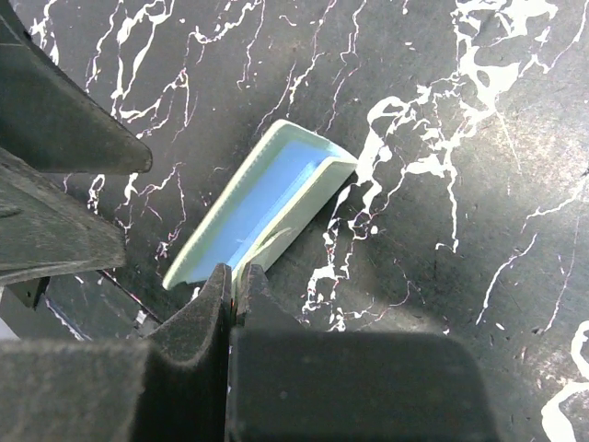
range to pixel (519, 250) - 8.1 inches.
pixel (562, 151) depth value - 7.8 inches.
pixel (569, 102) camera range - 7.7 inches.
